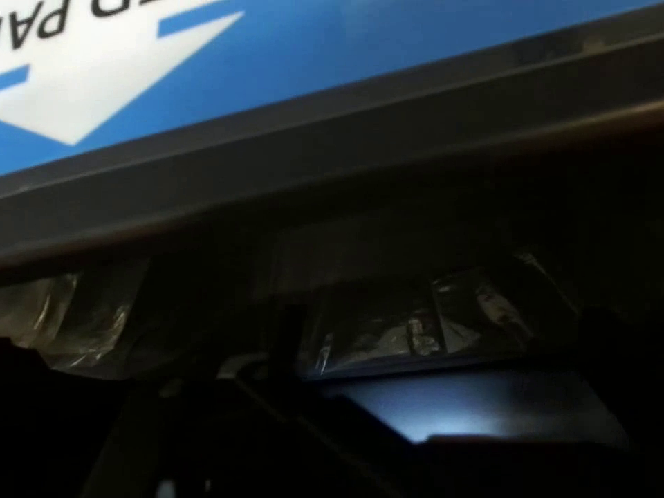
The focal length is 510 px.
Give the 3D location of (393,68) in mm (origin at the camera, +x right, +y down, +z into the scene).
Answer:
(14, -41, 114)

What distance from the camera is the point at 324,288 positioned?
0.51 meters

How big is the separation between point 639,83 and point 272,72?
0.263ft

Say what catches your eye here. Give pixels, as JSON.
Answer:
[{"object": "clear plastic liner", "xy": [422, 335]}]

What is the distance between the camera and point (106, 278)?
0.31m

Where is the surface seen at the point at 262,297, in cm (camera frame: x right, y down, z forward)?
(-7.0, 5.0, 51.8)

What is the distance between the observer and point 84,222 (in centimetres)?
13.1

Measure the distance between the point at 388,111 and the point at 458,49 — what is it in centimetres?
2.0

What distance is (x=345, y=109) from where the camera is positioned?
115mm

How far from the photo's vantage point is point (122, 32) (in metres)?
0.15

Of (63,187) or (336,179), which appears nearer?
(336,179)

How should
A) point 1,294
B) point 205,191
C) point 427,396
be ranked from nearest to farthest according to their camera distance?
1. point 205,191
2. point 1,294
3. point 427,396

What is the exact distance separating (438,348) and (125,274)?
284 millimetres

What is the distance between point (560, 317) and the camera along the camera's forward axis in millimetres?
440

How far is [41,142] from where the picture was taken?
145mm

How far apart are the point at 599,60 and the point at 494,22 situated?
0.02m

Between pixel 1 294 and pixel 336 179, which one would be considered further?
pixel 1 294

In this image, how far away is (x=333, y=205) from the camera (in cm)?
11.8
